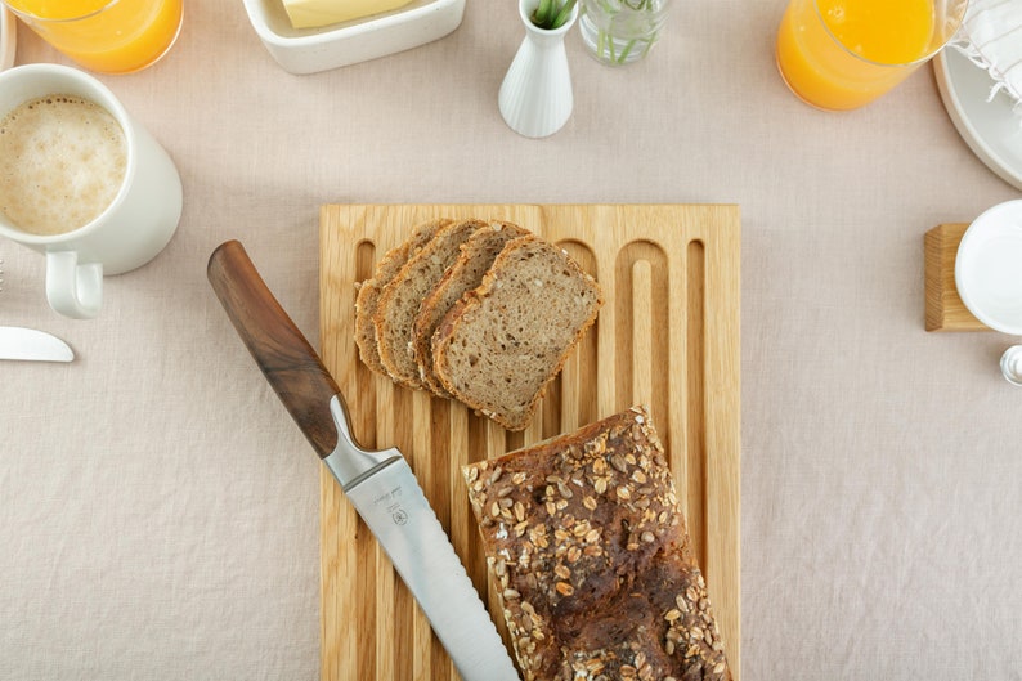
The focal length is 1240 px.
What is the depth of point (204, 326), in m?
0.75
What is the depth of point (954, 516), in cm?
75.8
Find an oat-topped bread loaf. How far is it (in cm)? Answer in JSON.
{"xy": [596, 558], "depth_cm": 66.3}
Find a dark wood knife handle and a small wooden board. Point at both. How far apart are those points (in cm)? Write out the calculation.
Dark wood knife handle: at (276, 344), depth ≈ 69.1 cm
Small wooden board: at (945, 282), depth ≈ 73.8 cm
Offset in the image plane ≈ 39.0 cm
Depth offset = 73.8 - 69.1 = 4.7 cm
Total distance = √(offset in the image plane² + depth offset²) = √(39.0² + 4.7²) = 39.3 cm
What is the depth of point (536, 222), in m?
0.73
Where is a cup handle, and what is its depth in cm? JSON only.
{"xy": [74, 285], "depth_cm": 64.7}
